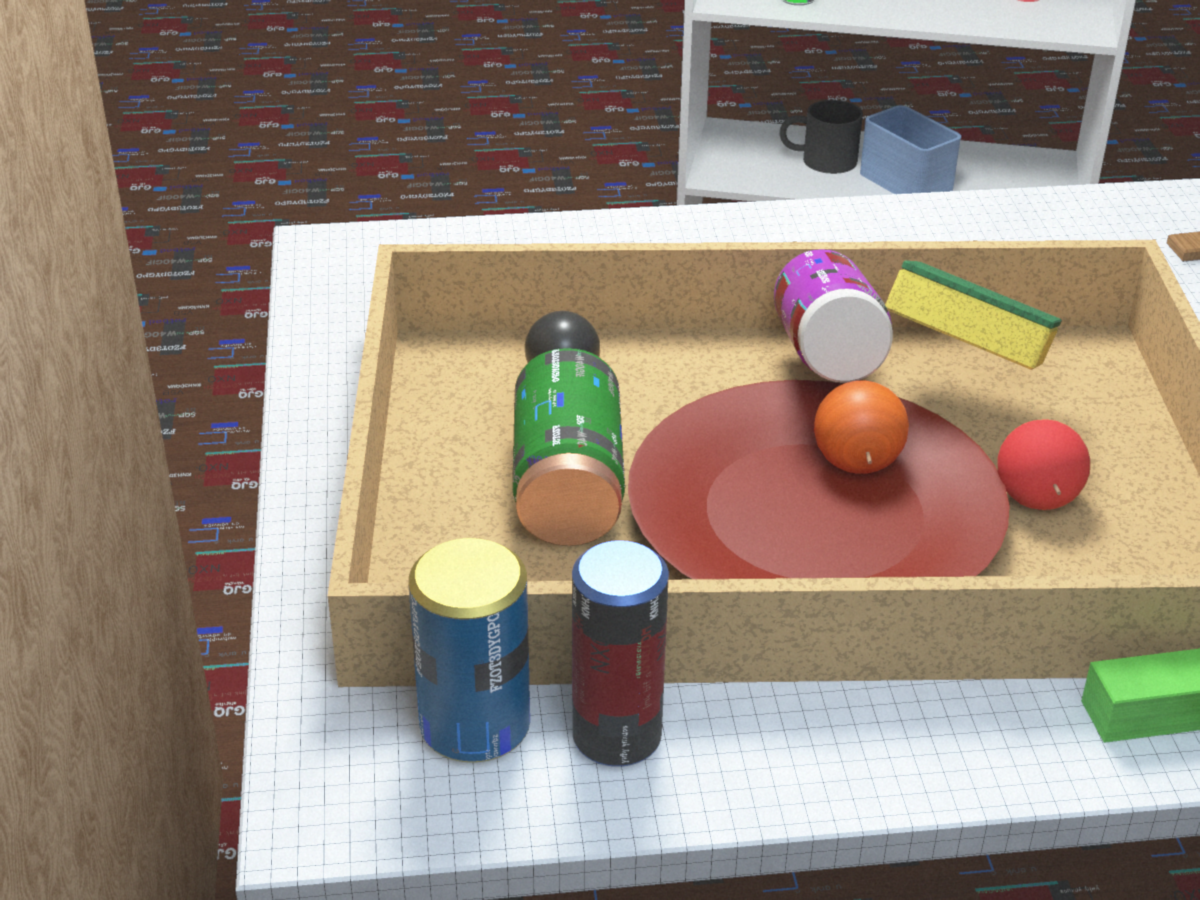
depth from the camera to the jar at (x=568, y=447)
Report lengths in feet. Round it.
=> approximately 4 feet
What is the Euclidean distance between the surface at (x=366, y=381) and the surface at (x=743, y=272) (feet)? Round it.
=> approximately 1 foot
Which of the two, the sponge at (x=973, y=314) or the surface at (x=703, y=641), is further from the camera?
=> the sponge at (x=973, y=314)
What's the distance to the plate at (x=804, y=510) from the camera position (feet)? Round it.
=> approximately 4 feet
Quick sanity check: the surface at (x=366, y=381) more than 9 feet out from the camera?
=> nope
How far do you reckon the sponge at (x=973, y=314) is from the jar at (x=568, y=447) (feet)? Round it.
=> approximately 1 foot
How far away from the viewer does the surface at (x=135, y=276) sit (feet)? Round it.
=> approximately 9 feet
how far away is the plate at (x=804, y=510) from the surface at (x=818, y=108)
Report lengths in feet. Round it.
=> approximately 5 feet
